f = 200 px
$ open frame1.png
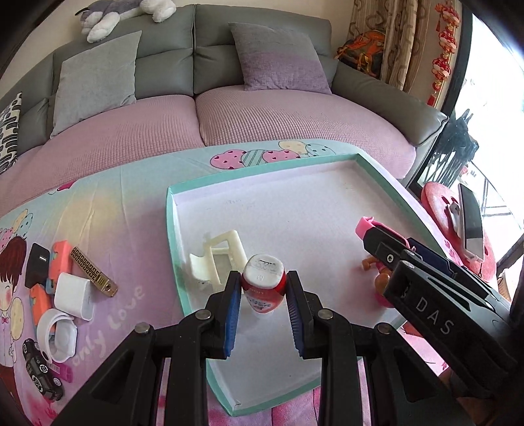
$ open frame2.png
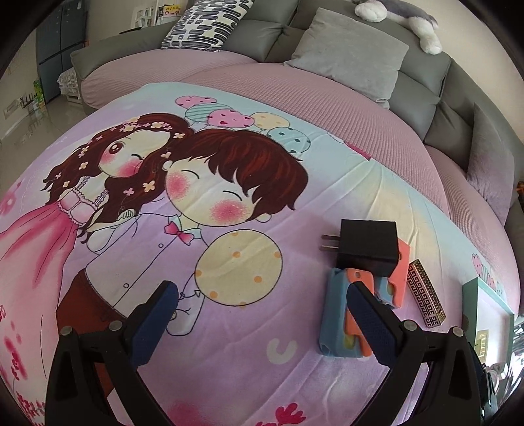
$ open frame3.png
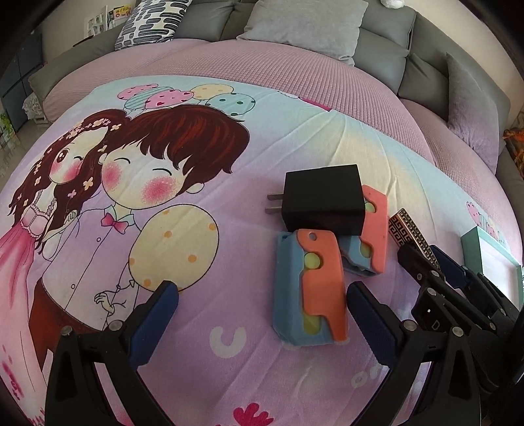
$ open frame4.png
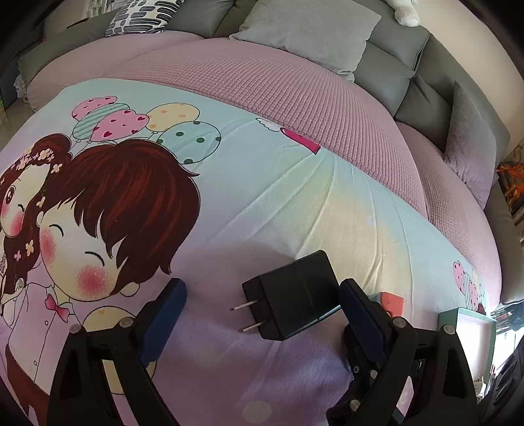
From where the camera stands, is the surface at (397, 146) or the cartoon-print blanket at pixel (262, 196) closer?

cartoon-print blanket at pixel (262, 196)

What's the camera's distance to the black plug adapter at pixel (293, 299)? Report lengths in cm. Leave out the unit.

10.4

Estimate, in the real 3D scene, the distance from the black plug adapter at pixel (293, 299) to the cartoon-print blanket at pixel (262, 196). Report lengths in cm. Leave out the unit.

8.3

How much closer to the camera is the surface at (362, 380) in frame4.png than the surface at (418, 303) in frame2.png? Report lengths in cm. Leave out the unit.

7.3

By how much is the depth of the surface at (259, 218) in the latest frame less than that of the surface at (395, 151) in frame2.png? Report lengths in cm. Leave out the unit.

18.4

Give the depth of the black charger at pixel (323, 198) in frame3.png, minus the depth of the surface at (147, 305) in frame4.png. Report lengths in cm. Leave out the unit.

3.4

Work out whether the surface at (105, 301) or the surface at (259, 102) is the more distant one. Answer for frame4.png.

surface at (259, 102)

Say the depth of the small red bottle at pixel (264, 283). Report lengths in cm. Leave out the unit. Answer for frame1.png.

10.1

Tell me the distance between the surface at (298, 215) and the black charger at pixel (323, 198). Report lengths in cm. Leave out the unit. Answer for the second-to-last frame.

1.8

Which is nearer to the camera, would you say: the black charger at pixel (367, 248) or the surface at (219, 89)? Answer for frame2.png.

black charger at pixel (367, 248)

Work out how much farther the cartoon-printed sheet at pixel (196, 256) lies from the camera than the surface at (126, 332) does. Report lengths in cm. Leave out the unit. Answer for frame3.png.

6.3

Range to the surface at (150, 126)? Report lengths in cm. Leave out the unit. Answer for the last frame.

15.9

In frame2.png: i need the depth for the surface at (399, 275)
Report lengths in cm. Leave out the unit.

14.7

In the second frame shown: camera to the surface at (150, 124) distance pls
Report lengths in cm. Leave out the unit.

20.9

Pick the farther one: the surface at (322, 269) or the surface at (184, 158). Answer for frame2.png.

surface at (184, 158)

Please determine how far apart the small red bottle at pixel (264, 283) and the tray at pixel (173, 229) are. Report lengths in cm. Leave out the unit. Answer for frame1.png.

12.3

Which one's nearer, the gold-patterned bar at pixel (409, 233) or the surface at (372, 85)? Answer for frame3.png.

gold-patterned bar at pixel (409, 233)

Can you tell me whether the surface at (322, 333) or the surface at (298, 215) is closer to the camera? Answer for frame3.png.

surface at (322, 333)

